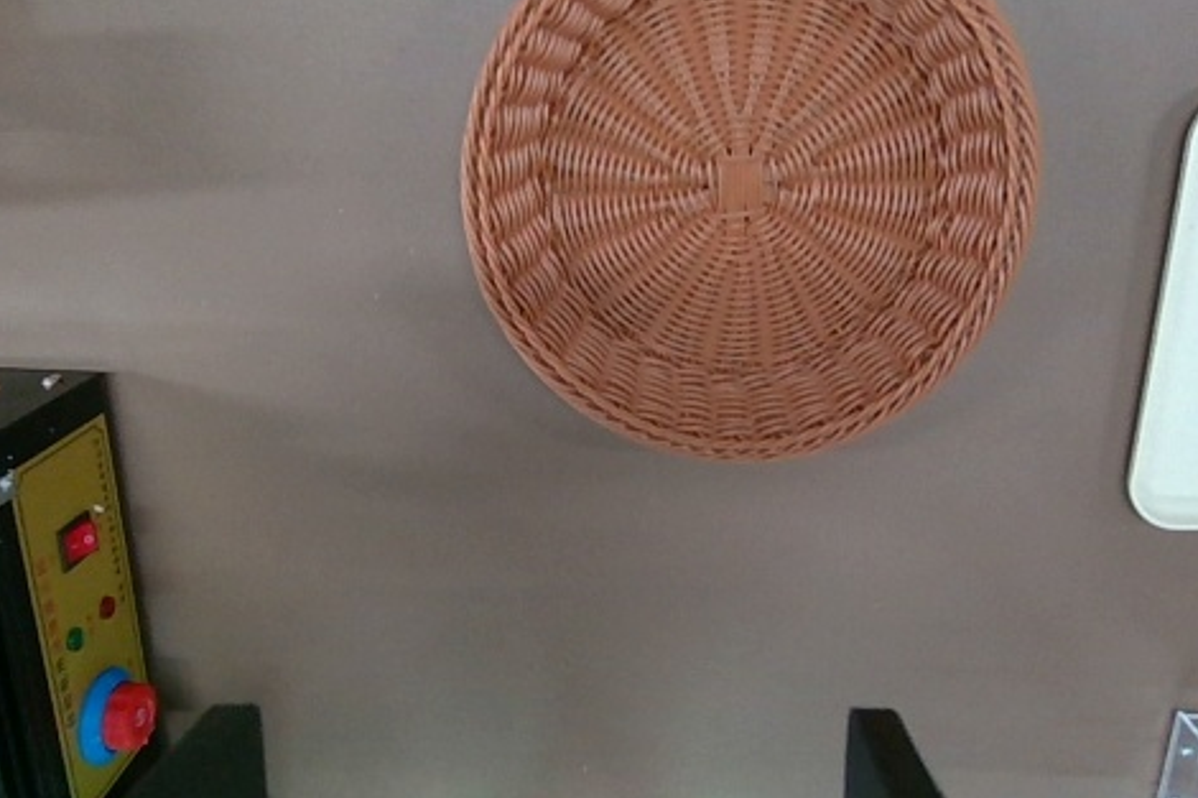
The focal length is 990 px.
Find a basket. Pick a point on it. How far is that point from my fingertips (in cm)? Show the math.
Where the fingertips would meet: pixel (563, 722), depth ≈ 16.3 cm
Basket: pixel (750, 169), depth ≈ 54.0 cm
Ahead = object depth - fingertip depth = 54.0 - 16.3 = 37.7 cm
Right of the fingertips ≈ 7.4 cm
Down from the fingertips ≈ -18.1 cm
Straight-line distance = sqrt(ahead^2 + right^2 + down^2) = sqrt(37.7^2 + 7.4^2 + (-18.1)^2) = 42.5 cm
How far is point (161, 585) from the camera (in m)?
0.65
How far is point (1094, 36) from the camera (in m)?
0.53
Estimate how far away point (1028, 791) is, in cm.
68.9
